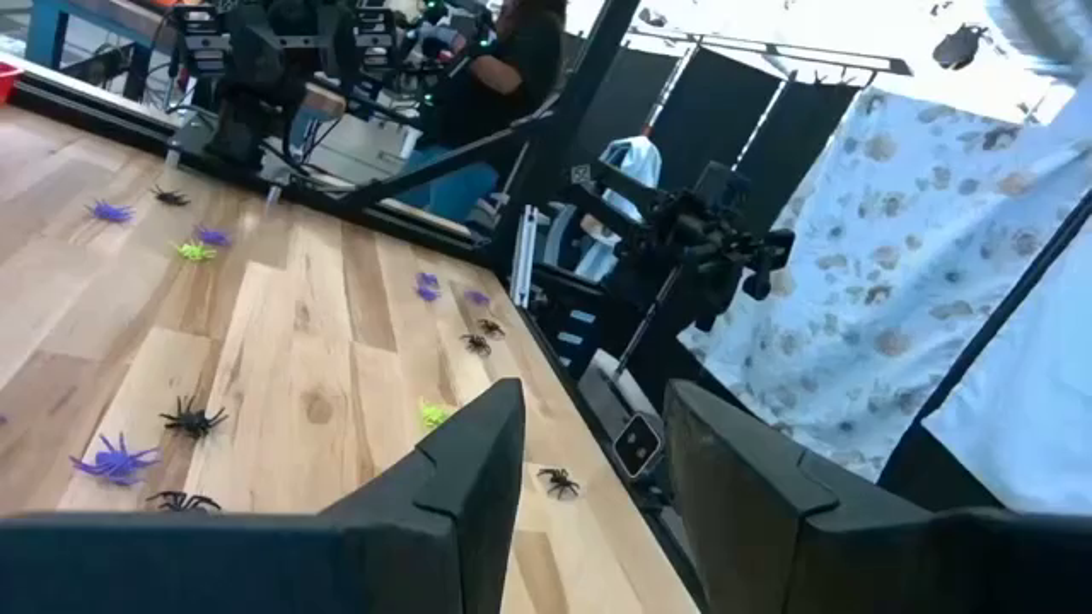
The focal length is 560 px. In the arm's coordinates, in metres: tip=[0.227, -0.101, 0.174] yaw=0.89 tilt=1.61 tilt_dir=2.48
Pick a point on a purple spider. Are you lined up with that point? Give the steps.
Purple spider: pixel (115, 466)
Where the gripper would land if it went straight down: below the image
Error right in the image ≈ -0.157 m
Error up in the image ≈ 0.133 m
Image right, in the arm's axes = (cos(yaw), sin(yaw)) = (cos(0.89), sin(0.89)) = (0.629, 0.777)
Image up, in the arm's axes = (-sin(yaw), cos(yaw)) = (-0.777, 0.629)
Move = error right * image right + error up * image up = -0.157 * (0.629, 0.777) + 0.133 * (-0.777, 0.629) = (-0.202, -0.038) m
Goal = tip + move = (0.227, -0.101) + (-0.202, -0.038) = (0.025, -0.139) m
Length of the move = sqrt((-0.202)^2 + (-0.038)^2) = 0.206 m
Lined up (within 0.02 m)? 0.206 >= 0.02, so no
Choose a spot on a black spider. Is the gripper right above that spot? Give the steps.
Black spider: pixel (188, 418)
Where the gripper would land if it went straight down: below the image
Error right in the image ≈ -0.152 m
Error up in the image ≈ 0.182 m
Image right, in the arm's axes = (cos(yaw), sin(yaw)) = (cos(0.89), sin(0.89)) = (0.629, 0.777)
Image up, in the arm's axes = (-sin(yaw), cos(yaw)) = (-0.777, 0.629)
Move = error right * image right + error up * image up = -0.152 * (0.629, 0.777) + 0.182 * (-0.777, 0.629) = (-0.237, -0.004) m
Goal = tip + move = (0.227, -0.101) + (-0.237, -0.004) = (-0.010, -0.105) m
Length of the move = sqrt((-0.237)^2 + (-0.004)^2) = 0.237 m
Lined up (within 0.02 m)? 0.237 >= 0.02, so no
